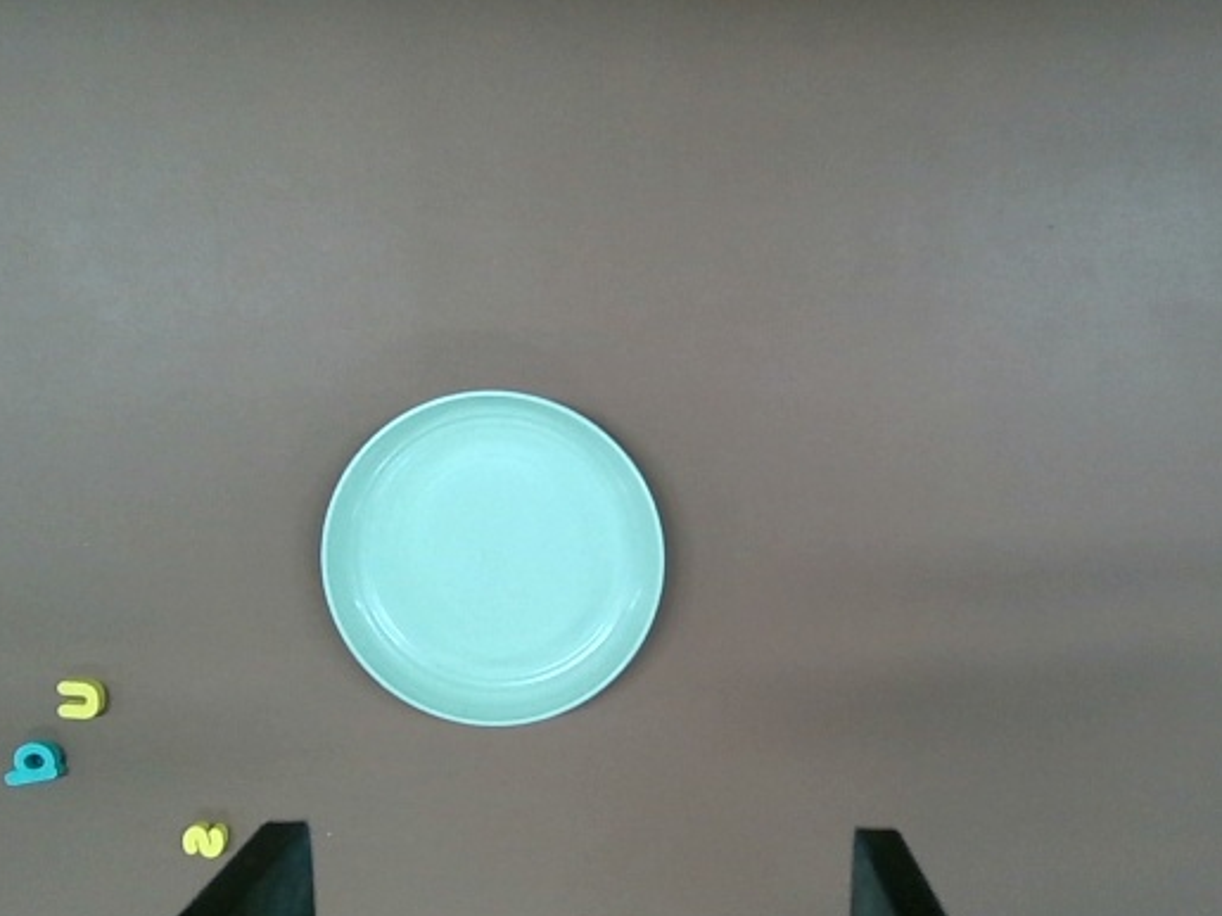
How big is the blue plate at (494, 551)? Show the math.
Real span ~ 19.8 cm
Edge pixels: (321, 558), (663, 558)
Span in pixels = 663 - 321 = 342 px
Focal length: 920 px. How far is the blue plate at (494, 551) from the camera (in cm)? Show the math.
Distance = focal length * real span / span in pixels = 920 * 19.8 / 342 = 53.3 cm
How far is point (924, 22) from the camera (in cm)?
52.6
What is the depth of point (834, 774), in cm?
58.4
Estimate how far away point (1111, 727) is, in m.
0.587
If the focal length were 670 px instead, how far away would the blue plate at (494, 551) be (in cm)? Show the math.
Distance = focal length * real span / span in pixels = 670 * 19.8 / 342 = 38.8 cm
